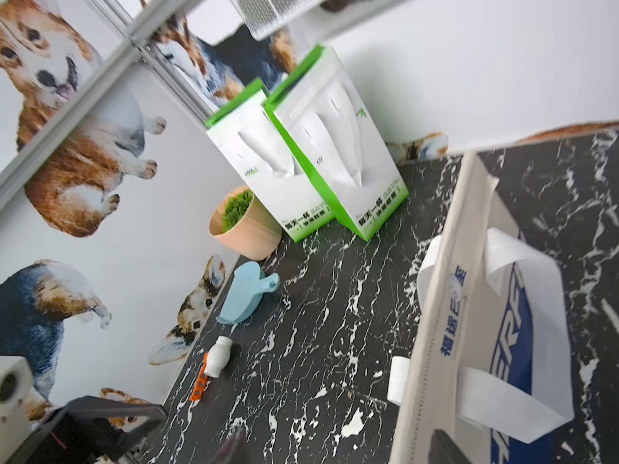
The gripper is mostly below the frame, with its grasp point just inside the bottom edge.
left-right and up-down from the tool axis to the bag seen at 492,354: Right by 9.8 centimeters, down by 4.5 centimeters.
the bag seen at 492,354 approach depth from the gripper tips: 9.3 centimeters.
